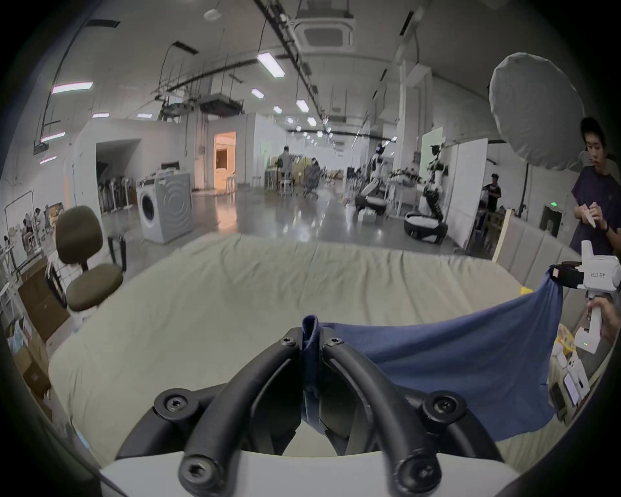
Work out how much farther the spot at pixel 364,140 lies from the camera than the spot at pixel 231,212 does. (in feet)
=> Depth-wise, the spot at pixel 364,140 exceeds the spot at pixel 231,212 by 7.9 feet.
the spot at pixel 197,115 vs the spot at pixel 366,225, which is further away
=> From the camera's viewpoint, the farther of the spot at pixel 197,115 and the spot at pixel 366,225 is the spot at pixel 197,115.
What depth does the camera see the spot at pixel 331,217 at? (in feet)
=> Looking through the camera, the spot at pixel 331,217 is about 11.4 feet away.
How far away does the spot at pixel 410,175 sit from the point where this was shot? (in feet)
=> Measured from the camera, the spot at pixel 410,175 is 7.7 feet away.
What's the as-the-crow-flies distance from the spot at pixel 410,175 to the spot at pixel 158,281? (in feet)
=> The direct distance between the spot at pixel 410,175 and the spot at pixel 158,281 works out to 9.9 feet.
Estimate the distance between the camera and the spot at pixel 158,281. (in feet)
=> The spot at pixel 158,281 sits 1.8 feet from the camera.
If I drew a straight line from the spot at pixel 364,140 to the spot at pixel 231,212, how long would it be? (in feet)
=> Going straight from the spot at pixel 364,140 to the spot at pixel 231,212 covers 18.1 feet.
